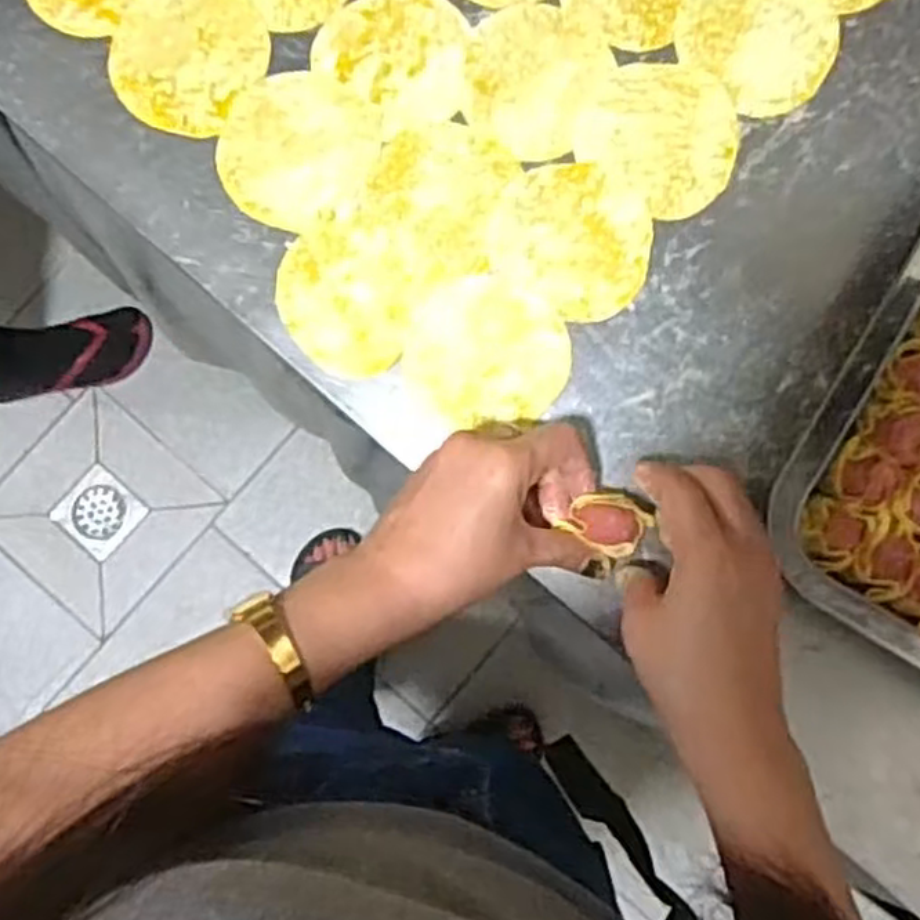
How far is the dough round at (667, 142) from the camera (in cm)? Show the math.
Opposite edges: (593, 91), (723, 192)
Real span ≈ 8.6 cm
Span in the image = √((723 - 593)² + (192 - 91)²) = 165 px
Focal length ≈ 980 px
Distance from the camera = focal length × real span / span in the image = 980 × 8.6 / 165 = 51.1 cm
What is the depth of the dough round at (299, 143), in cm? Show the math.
Opposite edges: (338, 84), (251, 220)
Real span ≈ 8.5 cm
Span in the image = √((338 - 251)² + (220 - 84)²) = 161 px
Distance from the camera = focal length × real span / span in the image = 980 × 8.5 / 161 = 51.7 cm
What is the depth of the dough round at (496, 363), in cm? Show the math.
Opposite edges: (400, 360), (572, 360)
Real span ≈ 8.8 cm
Span in the image = 572 - 400 = 172 px
Distance from the camera = focal length × real span / span in the image = 980 × 8.8 / 172 = 50.1 cm
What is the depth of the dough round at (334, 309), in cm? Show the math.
Opposite edges: (343, 220), (343, 378)
Real span ≈ 8.2 cm
Span in the image = 378 - 220 = 158 px
Distance from the camera = focal length × real span / span in the image = 980 × 8.2 / 158 = 50.9 cm
